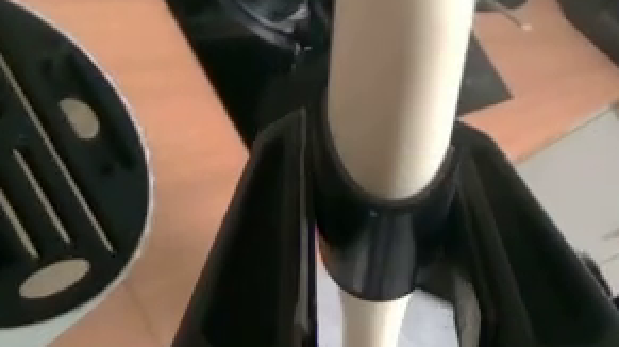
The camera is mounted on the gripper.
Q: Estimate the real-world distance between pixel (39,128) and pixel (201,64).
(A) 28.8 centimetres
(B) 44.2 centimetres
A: (B) 44.2 centimetres
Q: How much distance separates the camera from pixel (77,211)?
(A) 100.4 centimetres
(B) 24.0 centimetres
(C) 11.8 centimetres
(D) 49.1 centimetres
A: (B) 24.0 centimetres
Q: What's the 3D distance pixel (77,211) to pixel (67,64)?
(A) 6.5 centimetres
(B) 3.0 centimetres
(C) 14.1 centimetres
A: (A) 6.5 centimetres
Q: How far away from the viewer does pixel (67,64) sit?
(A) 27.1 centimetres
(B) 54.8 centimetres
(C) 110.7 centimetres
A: (A) 27.1 centimetres
